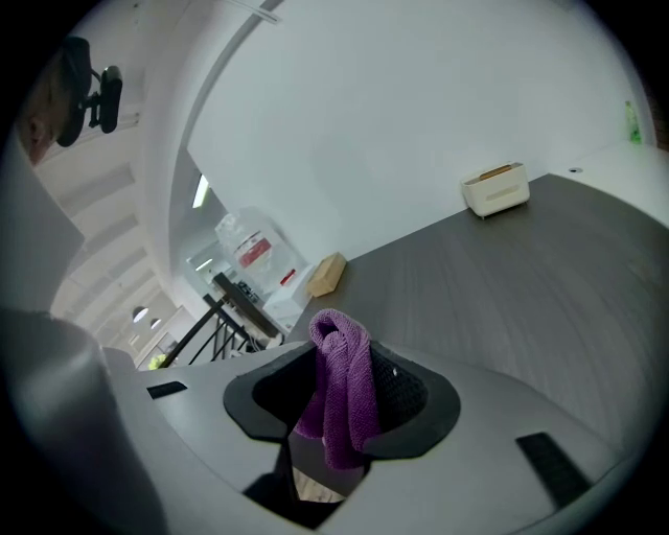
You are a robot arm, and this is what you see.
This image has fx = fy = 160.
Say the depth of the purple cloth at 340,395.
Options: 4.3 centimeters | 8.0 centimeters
8.0 centimeters
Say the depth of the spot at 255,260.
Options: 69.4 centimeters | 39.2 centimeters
69.4 centimeters
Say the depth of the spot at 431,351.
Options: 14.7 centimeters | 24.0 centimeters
24.0 centimeters
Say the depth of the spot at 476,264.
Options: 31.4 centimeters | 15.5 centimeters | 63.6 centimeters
31.4 centimeters
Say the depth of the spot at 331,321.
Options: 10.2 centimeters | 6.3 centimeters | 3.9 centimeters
10.2 centimeters
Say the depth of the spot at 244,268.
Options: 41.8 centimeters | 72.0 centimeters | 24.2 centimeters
72.0 centimeters
